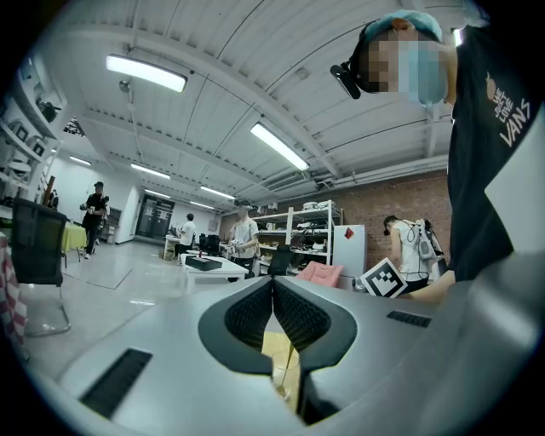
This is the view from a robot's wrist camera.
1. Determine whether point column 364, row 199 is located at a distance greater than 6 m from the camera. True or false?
False
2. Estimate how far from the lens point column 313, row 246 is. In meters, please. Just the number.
2.63
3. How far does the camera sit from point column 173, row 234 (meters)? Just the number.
4.58
